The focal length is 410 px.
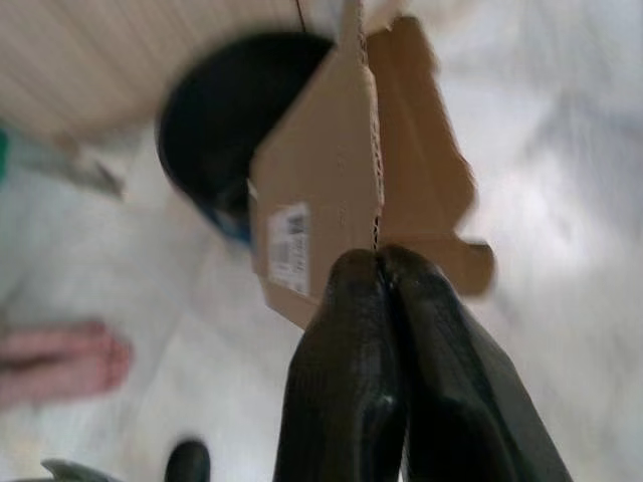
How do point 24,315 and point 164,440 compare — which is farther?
point 24,315

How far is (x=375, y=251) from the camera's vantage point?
9.6 cm

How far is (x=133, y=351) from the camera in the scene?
29.14 inches

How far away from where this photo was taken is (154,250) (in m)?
0.807

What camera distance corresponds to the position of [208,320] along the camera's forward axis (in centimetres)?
73.0

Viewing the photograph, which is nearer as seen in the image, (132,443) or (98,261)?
(132,443)

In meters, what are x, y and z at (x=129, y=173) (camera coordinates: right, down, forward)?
(-0.405, -0.142, 0.861)

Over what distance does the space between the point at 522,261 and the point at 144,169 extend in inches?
29.59

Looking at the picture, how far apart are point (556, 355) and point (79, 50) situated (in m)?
0.886

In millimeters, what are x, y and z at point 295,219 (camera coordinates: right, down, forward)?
(-13, -11, 217)

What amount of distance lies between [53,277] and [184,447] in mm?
449

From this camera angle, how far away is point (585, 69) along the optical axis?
2.572ft

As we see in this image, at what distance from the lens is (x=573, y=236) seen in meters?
0.673

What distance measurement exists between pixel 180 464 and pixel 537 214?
2.348ft

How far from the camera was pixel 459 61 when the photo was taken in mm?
813

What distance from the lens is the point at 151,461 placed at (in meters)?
0.673

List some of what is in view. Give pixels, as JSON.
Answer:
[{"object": "bin", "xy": [225, 121]}]
